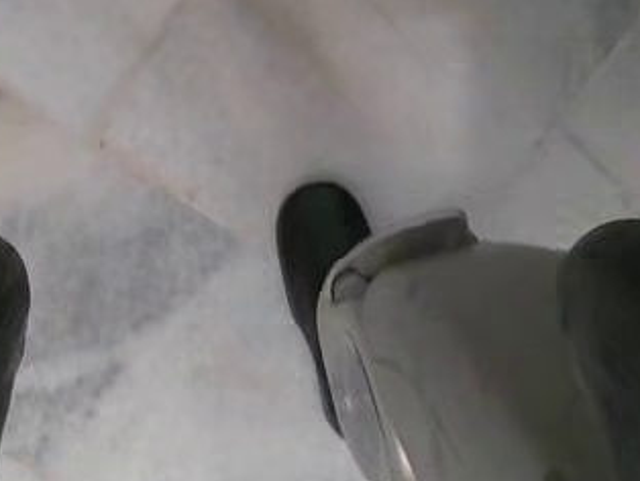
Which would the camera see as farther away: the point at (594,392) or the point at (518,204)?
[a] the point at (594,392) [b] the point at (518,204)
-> [b]
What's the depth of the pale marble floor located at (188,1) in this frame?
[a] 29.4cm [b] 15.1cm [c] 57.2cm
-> [c]
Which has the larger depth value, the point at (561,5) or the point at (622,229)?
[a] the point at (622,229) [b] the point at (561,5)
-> [b]
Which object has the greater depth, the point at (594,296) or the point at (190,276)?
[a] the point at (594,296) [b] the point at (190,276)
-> [b]
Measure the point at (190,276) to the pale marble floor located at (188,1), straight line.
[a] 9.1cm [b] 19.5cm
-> [b]
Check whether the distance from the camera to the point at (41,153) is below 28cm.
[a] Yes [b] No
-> [b]
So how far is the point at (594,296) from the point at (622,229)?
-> 0.9cm
